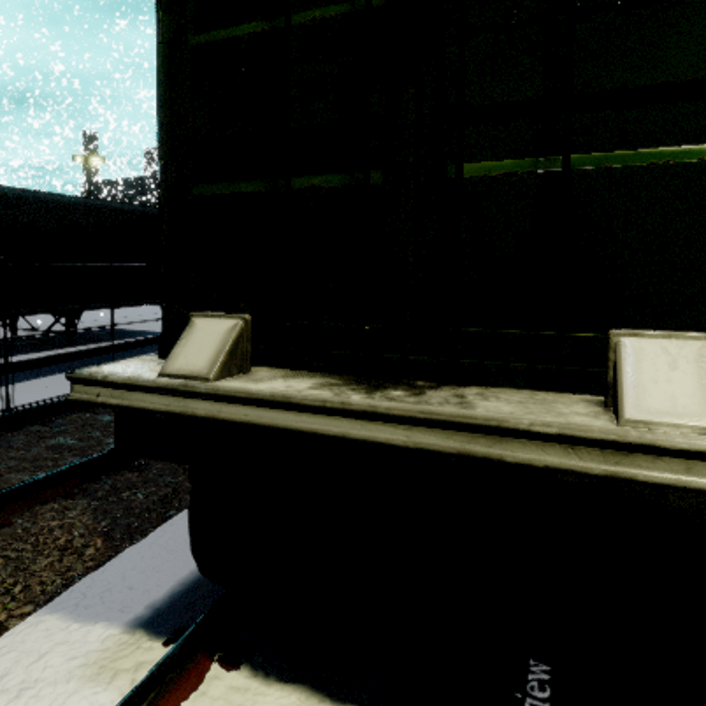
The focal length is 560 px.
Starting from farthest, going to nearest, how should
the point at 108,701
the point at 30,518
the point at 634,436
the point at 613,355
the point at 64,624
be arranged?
the point at 30,518
the point at 64,624
the point at 108,701
the point at 613,355
the point at 634,436

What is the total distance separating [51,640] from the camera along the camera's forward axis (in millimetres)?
2910

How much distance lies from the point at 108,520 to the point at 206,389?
2.81m

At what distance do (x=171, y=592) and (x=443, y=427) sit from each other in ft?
7.43

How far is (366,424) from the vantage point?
1.95 m

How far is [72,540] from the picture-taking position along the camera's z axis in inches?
158

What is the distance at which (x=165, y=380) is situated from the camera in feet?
7.39

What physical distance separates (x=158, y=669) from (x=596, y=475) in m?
1.94

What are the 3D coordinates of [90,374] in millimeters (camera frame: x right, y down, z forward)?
(-1149, 90, 2363)

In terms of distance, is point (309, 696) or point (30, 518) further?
point (30, 518)

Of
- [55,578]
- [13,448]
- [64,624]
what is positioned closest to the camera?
[64,624]

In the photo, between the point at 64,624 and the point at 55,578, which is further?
the point at 55,578

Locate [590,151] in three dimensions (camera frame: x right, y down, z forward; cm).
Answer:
(84, -73, 205)

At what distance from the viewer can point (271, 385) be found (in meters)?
2.19

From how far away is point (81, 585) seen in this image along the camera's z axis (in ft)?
11.5

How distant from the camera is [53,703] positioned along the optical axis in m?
2.44

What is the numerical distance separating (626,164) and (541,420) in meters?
0.97

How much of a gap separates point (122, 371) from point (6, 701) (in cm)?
154

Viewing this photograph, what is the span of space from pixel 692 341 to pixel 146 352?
1570 centimetres

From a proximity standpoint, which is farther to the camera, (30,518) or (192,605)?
(30,518)

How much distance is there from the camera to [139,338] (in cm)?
1527

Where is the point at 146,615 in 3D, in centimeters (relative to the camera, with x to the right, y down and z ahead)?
(-113, 141, 307)

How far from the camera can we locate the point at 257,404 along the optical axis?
209 cm
